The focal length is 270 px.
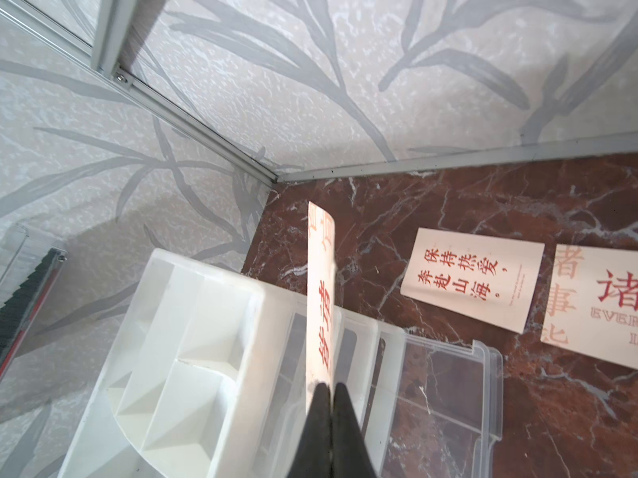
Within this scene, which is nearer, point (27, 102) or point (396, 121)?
point (396, 121)

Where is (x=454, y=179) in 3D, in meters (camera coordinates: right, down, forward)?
(0.191, -0.078, 0.372)

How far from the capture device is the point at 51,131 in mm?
498

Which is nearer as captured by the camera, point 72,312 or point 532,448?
point 532,448

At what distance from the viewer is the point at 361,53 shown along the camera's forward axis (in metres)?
0.319

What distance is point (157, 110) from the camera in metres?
0.584

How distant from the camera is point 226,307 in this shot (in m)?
0.234

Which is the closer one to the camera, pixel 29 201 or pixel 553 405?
pixel 553 405

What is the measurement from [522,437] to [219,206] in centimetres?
68.8

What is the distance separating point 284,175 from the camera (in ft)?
2.386

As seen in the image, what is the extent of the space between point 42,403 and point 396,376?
667mm

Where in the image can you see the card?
[320, 298]

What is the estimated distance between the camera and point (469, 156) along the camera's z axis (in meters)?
0.377

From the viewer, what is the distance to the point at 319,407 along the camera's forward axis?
0.079 metres

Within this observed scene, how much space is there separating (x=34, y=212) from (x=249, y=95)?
1.402 feet

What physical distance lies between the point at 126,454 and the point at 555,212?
508 millimetres

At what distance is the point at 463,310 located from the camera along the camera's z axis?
0.306m

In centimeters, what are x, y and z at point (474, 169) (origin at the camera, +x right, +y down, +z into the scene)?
(21.2, -8.8, 35.7)
